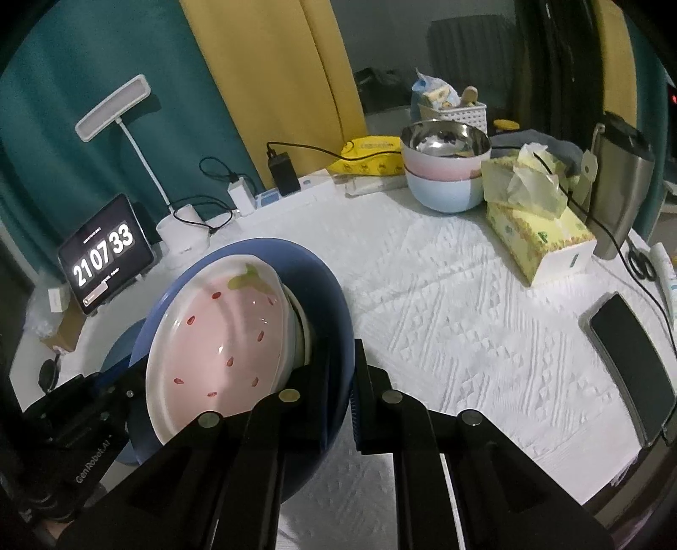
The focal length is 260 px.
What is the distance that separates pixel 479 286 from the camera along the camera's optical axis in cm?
23.9

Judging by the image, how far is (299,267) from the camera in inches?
5.61

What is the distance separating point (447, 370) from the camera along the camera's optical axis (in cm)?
19.6

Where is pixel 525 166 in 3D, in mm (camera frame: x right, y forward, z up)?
(186, 188, 107)

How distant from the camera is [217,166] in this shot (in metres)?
0.437

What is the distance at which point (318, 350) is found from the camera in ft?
0.348

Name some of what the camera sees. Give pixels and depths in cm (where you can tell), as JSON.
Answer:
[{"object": "phone", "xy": [631, 364]}, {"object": "white cloth", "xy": [444, 305], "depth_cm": 23.9}, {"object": "larger blue plate", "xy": [322, 288], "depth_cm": 12.6}, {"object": "tissue box", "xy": [538, 233], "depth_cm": 19.3}, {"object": "pink strawberry-pattern plate", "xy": [220, 339], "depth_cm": 17.2}, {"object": "steel tumbler", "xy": [622, 186]}]

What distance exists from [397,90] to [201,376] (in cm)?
78.5

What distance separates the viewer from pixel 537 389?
0.501 ft

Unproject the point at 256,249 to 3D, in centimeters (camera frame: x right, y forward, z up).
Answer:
(-5.2, 16.7, 1.7)

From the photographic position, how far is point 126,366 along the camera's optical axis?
5.41 inches

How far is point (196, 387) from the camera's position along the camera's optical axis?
0.152 m

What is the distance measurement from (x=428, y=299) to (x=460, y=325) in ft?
0.145

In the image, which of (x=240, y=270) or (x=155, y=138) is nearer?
(x=240, y=270)

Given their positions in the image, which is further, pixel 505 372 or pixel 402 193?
pixel 402 193

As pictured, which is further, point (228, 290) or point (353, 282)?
point (353, 282)

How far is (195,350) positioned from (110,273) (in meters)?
0.456

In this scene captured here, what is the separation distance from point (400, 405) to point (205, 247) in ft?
1.512
